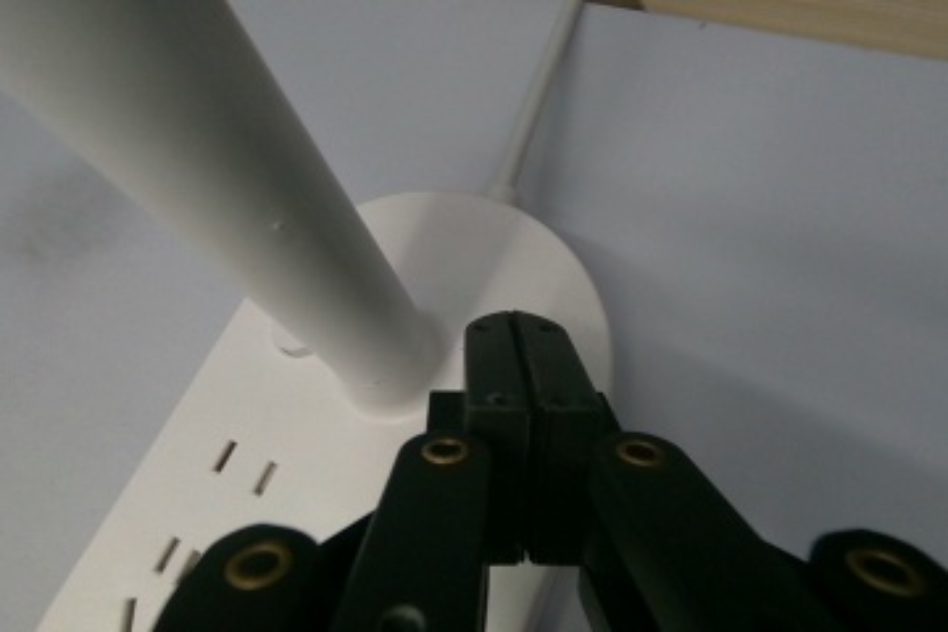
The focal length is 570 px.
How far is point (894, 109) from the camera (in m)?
0.167
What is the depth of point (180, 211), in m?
0.066
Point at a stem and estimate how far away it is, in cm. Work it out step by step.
Position in the image: (235, 185)
Opposite edges: (153, 211), (272, 78)
Size in the image = √((272 - 153)² + (211 - 78)²) = 178 px
Actual size ≈ 2.0 cm
Distance = focal length × actual size / size in the image = 570 × 2.0 / 178 = 6.4 cm
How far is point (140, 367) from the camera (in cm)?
19.2
